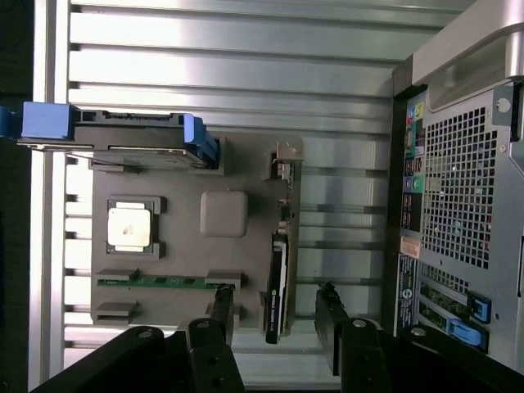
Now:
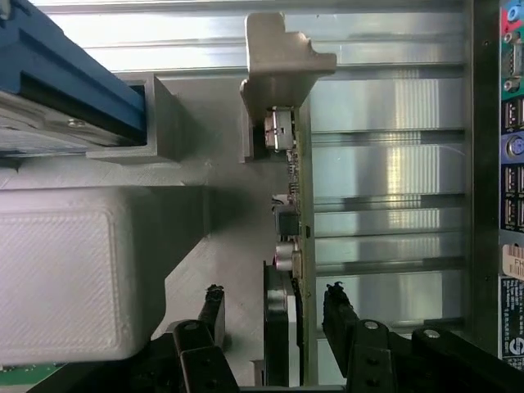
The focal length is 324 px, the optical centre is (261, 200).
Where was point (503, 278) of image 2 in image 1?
[400, 255]
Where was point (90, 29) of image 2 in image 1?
[184, 99]
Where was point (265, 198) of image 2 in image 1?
[274, 200]
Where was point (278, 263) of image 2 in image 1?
[279, 230]
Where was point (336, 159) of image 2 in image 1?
[315, 182]
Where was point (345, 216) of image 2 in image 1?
[317, 214]
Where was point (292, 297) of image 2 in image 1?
[285, 244]
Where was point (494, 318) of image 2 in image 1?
[395, 277]
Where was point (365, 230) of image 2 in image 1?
[328, 223]
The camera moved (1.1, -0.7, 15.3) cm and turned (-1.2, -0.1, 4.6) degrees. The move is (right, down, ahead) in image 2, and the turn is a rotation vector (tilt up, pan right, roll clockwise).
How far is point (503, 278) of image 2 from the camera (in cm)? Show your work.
In image 1: (400, 255)
Lens distortion: small
With the camera's turn undone = (400, 255) rotated by (1.2, 0.1, -4.6) degrees = (404, 237)
Parallax in x = 404 - 503 = -99 px
Pixels from centre = 404 - 261 = 143 px
Depth = (focal length * move right - pixels from centre * move ahead) / parallax = (324 * 1.1 - 143 * 15.3) / (-99) = (356.4 - 2187.9) / (-99) = -1831.5 / (-99) = 18.5 cm
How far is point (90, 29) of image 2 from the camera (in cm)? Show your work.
In image 1: (184, 99)
Lens distortion: small
With the camera's turn undone = (184, 99) rotated by (1.2, 0.1, -4.6) degrees = (176, 98)
Parallax in x = 176 - 90 = 86 px
Pixels from centre = 176 - 261 = -85 px
Depth = (focal length * move right - pixels from centre * move ahead) / parallax = (324 * 1.1 - (-85) * 15.3) / 86 = (356.4 - (-1300.5)) / 86 = 1656.9 / 86 = 19.3 cm
